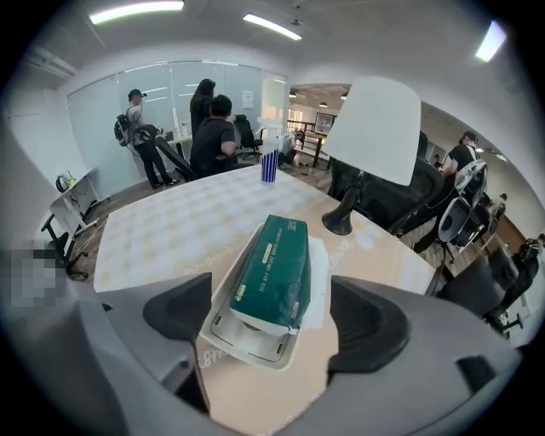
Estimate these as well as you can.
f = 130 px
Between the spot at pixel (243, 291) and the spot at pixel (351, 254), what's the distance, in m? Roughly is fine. 0.28
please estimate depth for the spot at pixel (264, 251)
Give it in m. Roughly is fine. 0.17
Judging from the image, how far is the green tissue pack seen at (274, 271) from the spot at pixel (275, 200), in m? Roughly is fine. 0.31
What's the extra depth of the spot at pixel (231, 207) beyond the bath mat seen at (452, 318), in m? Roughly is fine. no bath mat in this image
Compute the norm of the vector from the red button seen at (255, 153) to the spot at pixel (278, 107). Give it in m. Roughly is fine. can't see any red button
